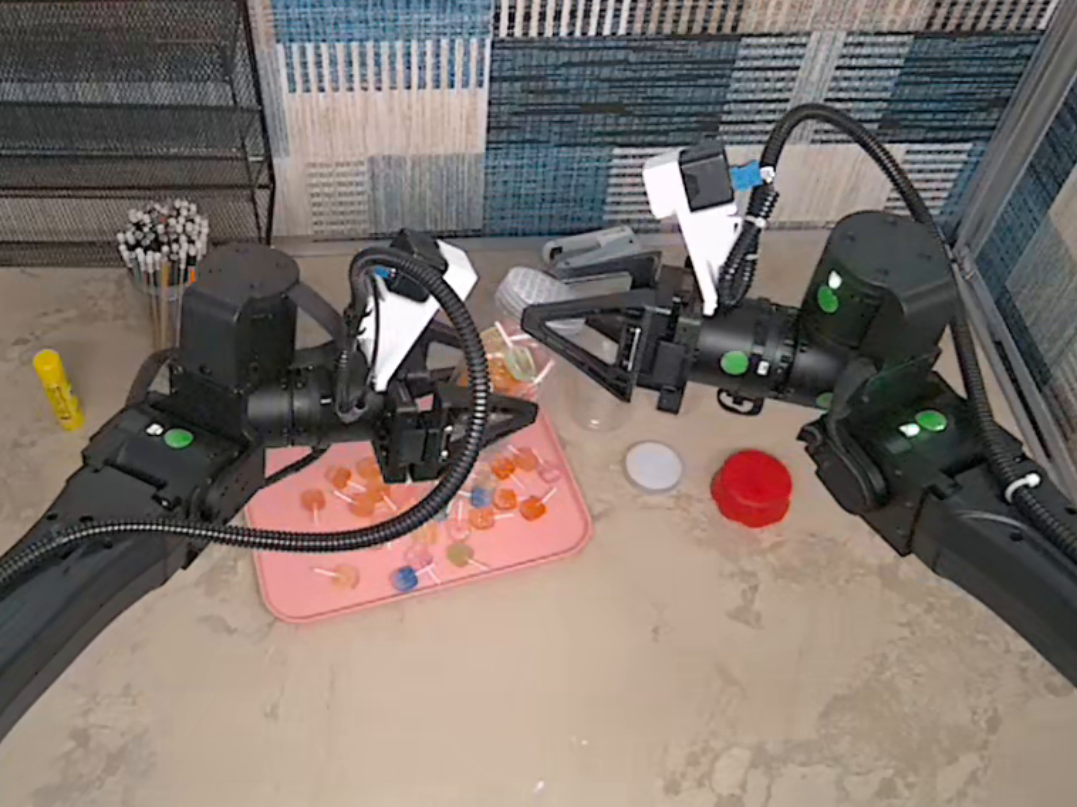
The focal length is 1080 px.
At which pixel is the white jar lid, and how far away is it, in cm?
(654, 465), 103.7 cm
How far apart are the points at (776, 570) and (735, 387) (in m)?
0.406
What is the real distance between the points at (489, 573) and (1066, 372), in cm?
63.9
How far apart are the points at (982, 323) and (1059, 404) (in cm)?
13.5
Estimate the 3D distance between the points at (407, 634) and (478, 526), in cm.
11.9
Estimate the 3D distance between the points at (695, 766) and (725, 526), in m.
0.229
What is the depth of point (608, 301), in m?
0.620
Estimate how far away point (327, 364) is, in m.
0.651
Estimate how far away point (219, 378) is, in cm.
59.7
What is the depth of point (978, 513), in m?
0.533
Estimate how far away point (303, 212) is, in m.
1.240
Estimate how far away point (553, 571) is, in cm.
97.5
